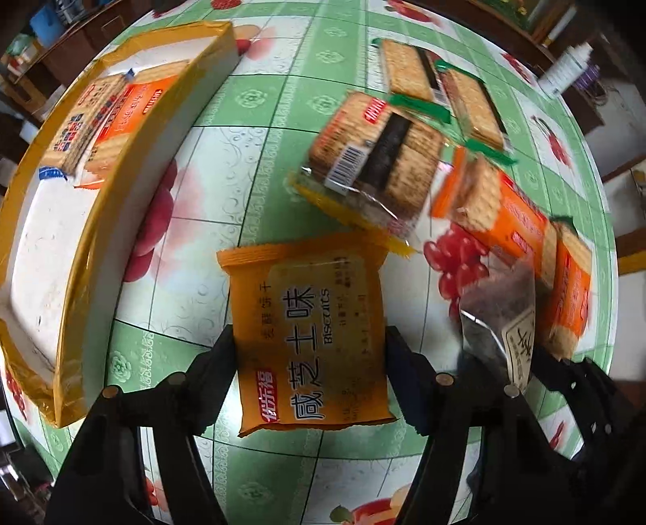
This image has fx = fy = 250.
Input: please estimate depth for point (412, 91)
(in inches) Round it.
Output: 5 inches
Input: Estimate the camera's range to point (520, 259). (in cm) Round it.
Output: 11 centimetres
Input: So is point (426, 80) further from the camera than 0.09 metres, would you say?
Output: yes
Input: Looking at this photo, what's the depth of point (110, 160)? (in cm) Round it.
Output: 11 centimetres
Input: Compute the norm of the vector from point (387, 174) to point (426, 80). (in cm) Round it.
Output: 11 centimetres
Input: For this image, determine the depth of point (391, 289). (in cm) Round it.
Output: 13 centimetres
